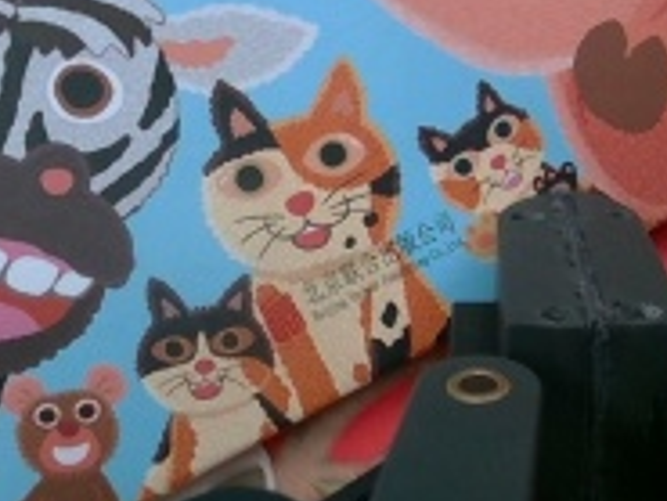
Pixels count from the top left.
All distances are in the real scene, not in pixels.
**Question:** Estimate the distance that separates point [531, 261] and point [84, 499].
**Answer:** 2.6in

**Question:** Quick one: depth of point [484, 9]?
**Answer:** 3.8in

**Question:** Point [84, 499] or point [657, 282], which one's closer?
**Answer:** point [657, 282]

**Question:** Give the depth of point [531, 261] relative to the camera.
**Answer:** 3.2in

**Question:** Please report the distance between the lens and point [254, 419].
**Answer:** 4.0in

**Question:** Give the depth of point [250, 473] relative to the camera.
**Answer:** 4.0in

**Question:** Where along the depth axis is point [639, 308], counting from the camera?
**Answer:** 2.8in

